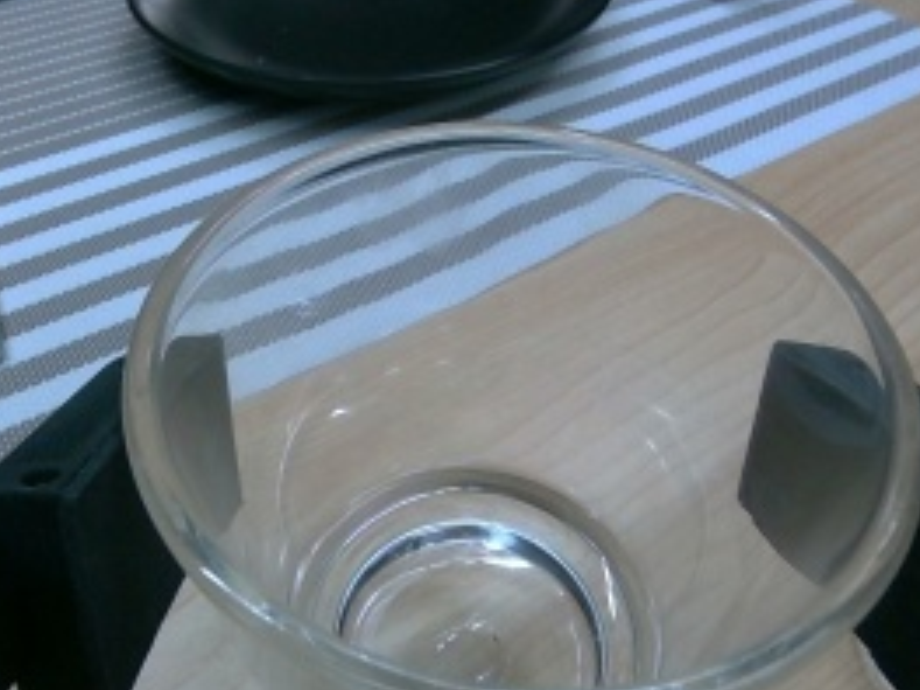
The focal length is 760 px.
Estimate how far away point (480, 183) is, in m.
0.11
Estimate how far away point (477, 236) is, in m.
0.12
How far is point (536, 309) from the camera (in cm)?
12.9
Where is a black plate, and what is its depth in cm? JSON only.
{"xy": [309, 19], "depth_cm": 34.4}
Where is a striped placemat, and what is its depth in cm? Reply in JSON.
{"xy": [117, 145], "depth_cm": 29.1}
